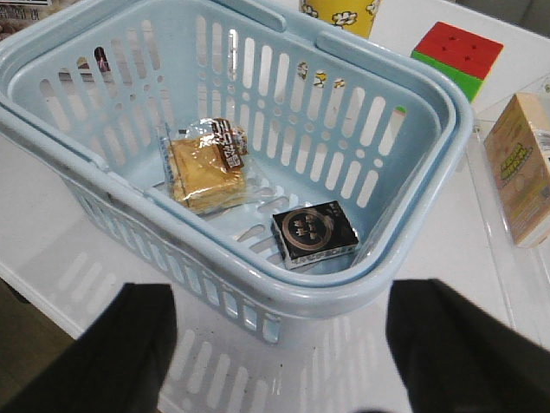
Q: Which is further off, the spot at pixel (391, 249) or the spot at pixel (112, 154)?
A. the spot at pixel (112, 154)
B. the spot at pixel (391, 249)
A: A
Q: Is the distance from the camera to the spot at pixel (248, 95) greater than the distance to the spot at pixel (303, 286)?
A. Yes
B. No
A: A
Q: How far back from the lens is the spot at pixel (31, 64)?
A. 0.677 meters
B. 1.449 meters
C. 0.148 meters
D. 0.316 meters
A: D
Q: i need the depth for the spot at pixel (355, 36)
A. 0.344 meters
B. 0.716 meters
C. 0.165 meters
D. 0.079 meters
A: A
Q: Looking at this photo, what's the depth of the spot at pixel (360, 258)?
A. 0.154 meters
B. 0.097 meters
C. 0.384 meters
D. 0.243 meters
A: D
